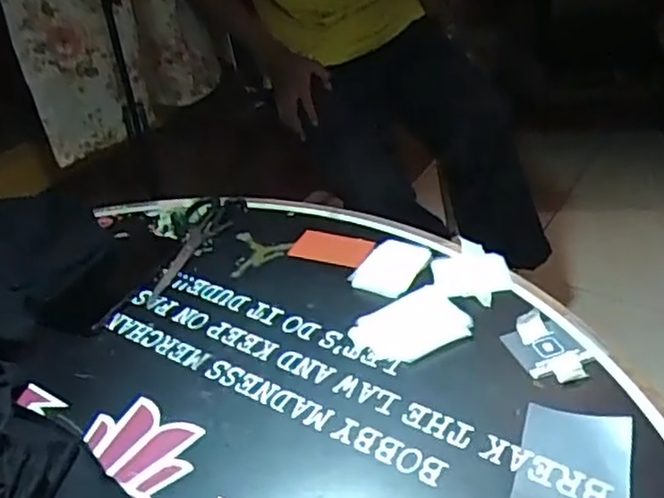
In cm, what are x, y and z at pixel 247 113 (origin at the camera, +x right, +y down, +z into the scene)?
(-19.6, -31.5, 156.7)

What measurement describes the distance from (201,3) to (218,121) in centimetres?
31.3

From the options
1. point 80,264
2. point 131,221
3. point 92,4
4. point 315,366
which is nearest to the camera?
point 315,366

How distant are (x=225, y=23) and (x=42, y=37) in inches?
15.54

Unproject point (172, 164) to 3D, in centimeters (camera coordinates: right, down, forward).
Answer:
(-38.4, -20.4, 162.5)

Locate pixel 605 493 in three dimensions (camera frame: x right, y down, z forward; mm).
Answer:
(191, 170, 472)

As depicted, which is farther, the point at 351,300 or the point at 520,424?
the point at 351,300

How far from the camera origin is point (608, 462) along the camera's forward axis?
1.608 feet

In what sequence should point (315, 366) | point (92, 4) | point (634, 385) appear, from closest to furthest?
point (634, 385) < point (315, 366) < point (92, 4)

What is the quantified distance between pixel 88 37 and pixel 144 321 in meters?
0.619

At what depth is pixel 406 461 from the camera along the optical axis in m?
0.512

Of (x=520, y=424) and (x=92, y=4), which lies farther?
(x=92, y=4)

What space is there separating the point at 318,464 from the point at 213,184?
1242mm

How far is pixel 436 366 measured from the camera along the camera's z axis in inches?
23.12

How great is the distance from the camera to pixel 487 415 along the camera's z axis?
53.9 cm

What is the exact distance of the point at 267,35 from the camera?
131.2cm

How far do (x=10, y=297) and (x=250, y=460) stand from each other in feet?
1.070

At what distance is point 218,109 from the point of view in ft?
5.089

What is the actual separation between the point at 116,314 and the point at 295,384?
0.224 metres

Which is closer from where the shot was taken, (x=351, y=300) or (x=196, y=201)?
(x=351, y=300)

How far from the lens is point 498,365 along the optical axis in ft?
1.911

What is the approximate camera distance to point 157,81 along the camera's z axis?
1258 millimetres

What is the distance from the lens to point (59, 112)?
1.095m
